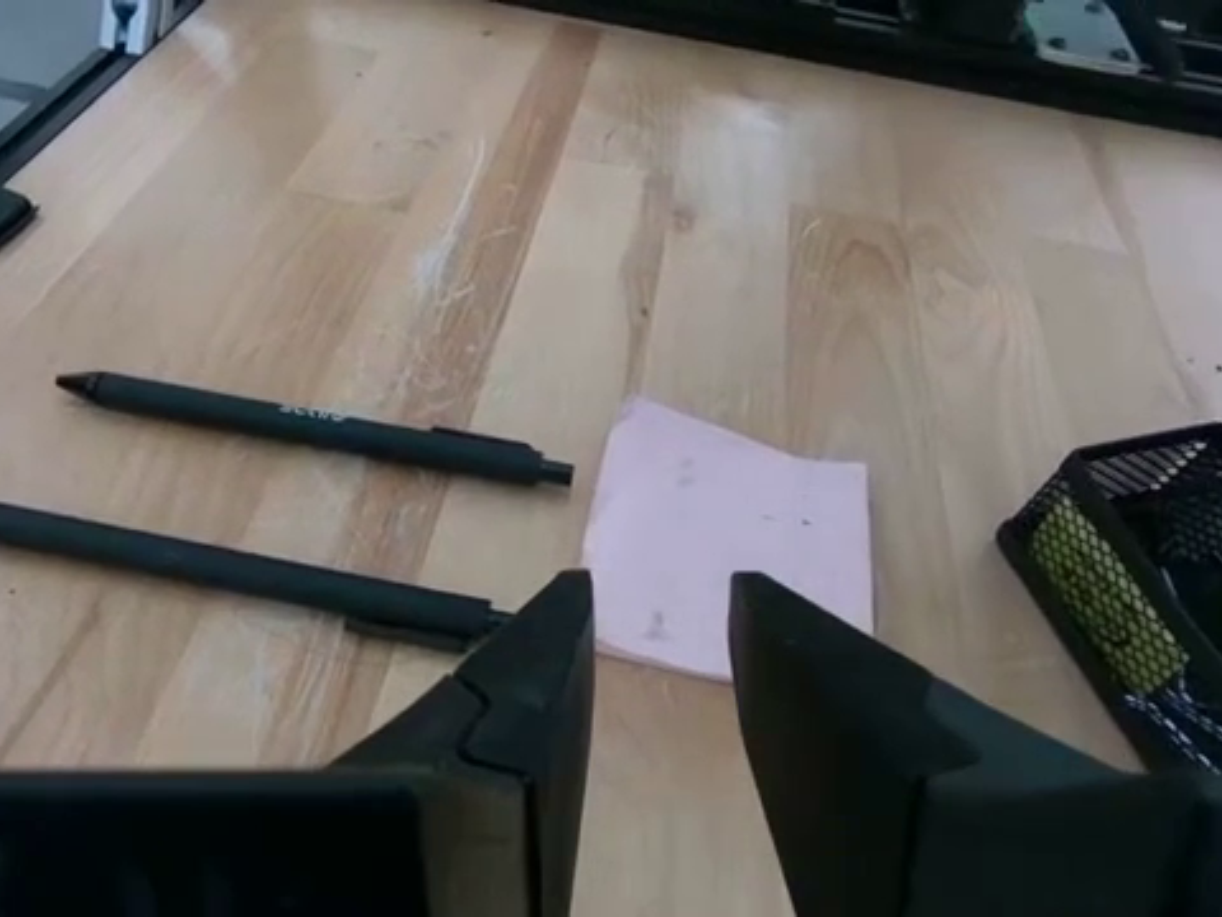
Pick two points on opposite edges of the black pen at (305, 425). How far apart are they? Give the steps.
Actual span ≈ 14.5 cm
Opposite edges: (56, 382), (571, 471)
Apparent span = √((571 - 56)² + (471 - 382)²) = 523 px
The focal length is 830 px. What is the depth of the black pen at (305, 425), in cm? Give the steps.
Distance from the camera = focal length · actual span / apparent span = 830 · 14.5 / 523 = 23.0 cm
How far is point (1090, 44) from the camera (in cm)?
39.4
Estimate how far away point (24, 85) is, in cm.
33.3
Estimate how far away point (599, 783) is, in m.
0.18
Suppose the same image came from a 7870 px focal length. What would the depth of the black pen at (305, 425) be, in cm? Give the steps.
Distance from the camera = focal length · actual span / apparent span = 7870 · 14.5 / 523 = 218.2 cm
